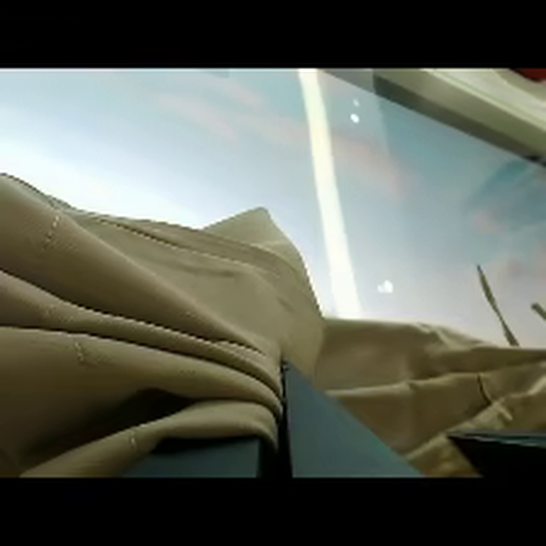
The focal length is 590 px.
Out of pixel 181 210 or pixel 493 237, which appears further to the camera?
pixel 493 237

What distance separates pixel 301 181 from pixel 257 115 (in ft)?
0.294

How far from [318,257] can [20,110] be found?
12.01 inches

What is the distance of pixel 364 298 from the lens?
1.996 ft

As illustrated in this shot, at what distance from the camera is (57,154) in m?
0.498

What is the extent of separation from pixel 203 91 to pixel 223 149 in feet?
0.250

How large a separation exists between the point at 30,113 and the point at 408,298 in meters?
0.422

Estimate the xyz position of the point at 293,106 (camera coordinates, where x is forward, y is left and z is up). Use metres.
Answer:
(0.684, -0.045, 0.207)

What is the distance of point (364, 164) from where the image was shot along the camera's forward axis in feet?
2.308

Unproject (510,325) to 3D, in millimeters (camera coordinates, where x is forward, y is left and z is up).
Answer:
(731, -319, -53)

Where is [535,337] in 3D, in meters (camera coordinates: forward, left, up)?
(0.751, -0.360, -0.070)

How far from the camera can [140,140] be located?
55.1 cm

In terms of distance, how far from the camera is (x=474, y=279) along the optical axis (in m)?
0.729

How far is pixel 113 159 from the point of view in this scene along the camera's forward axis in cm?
52.6

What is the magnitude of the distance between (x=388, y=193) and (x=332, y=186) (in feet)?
0.294

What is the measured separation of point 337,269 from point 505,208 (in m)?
0.378

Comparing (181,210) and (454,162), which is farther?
(454,162)

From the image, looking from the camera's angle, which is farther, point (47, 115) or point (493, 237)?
point (493, 237)

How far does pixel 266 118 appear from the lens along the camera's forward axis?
0.654 meters

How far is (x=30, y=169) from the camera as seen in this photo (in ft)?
1.568

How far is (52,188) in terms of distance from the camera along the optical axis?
0.478m
